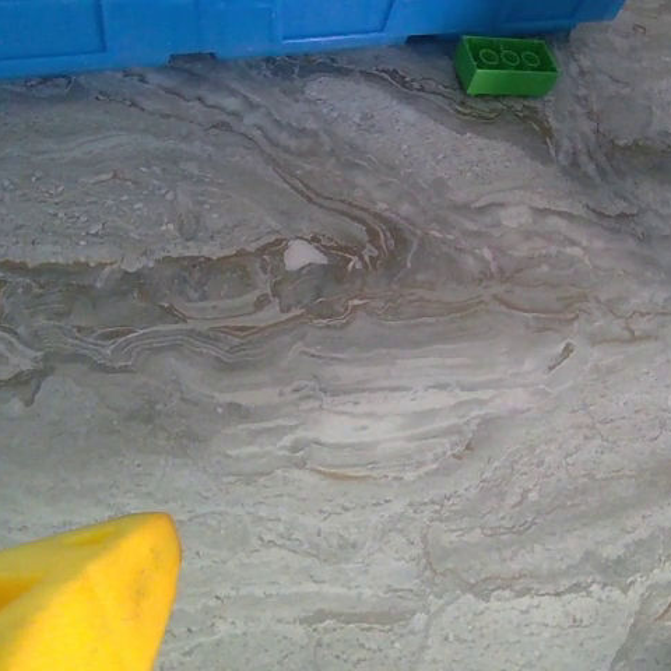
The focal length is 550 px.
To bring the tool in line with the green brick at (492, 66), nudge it right.
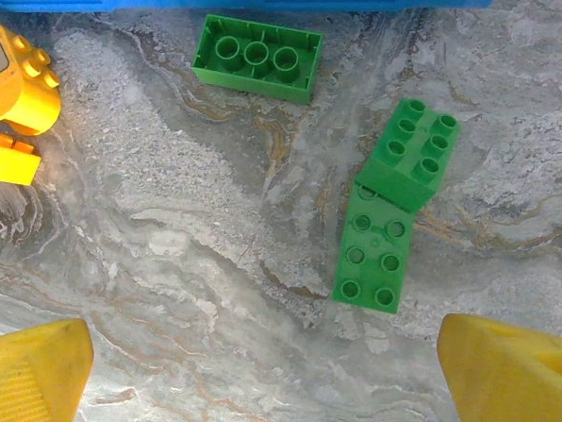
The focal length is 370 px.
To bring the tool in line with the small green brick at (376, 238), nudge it right.
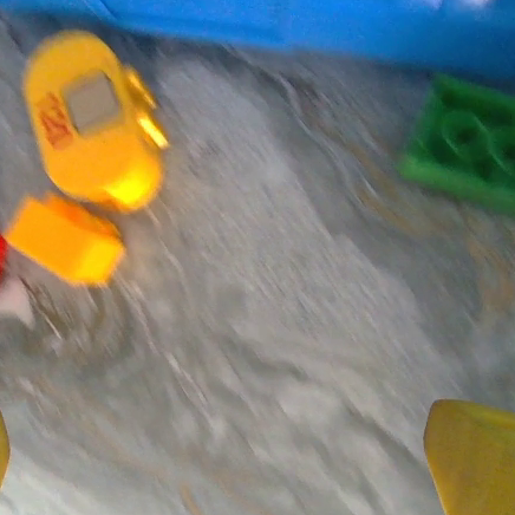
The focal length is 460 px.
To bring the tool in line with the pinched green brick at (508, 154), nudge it right.
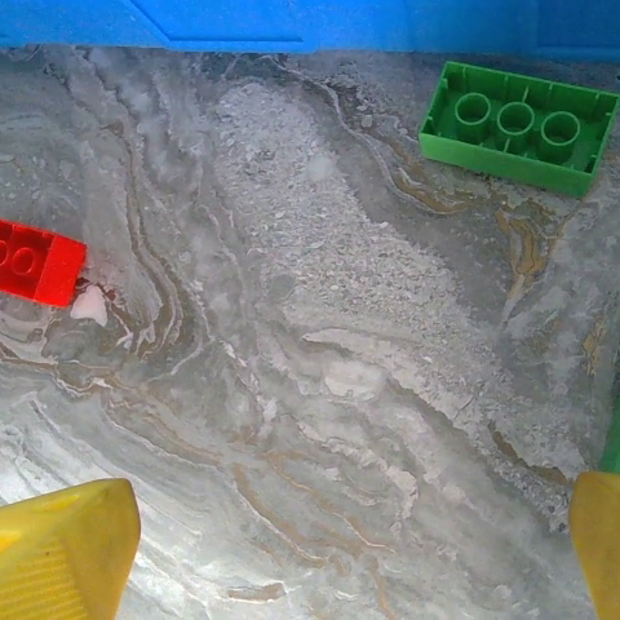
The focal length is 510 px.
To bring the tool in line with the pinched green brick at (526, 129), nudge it right.
